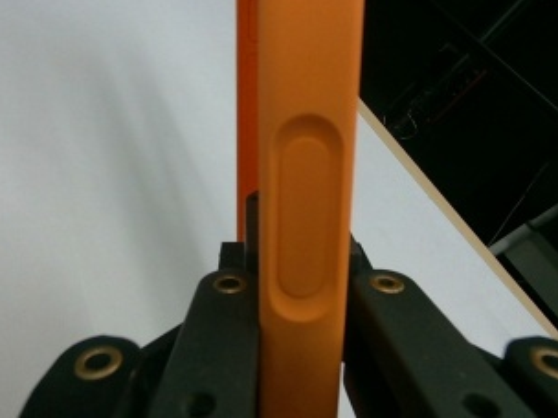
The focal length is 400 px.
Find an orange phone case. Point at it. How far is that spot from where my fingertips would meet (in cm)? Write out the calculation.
Where the fingertips would meet: pixel (284, 220), depth ~ 11.2 cm
Orange phone case: pixel (311, 8), depth ~ 5.1 cm
Forward = object depth - fingertip depth = 5.1 - 11.2 = -6.1 cm
Right of the fingertips ~ -0.1 cm
Down from the fingertips ~ -3.1 cm
Straight-line distance = sqrt(forward**2 + right**2 + down**2) = sqrt((-6.1)**2 + (-0.1)**2 + (-3.1)**2) = 6.8 cm
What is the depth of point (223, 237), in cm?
23.5
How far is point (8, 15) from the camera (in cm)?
26.7
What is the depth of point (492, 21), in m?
1.753
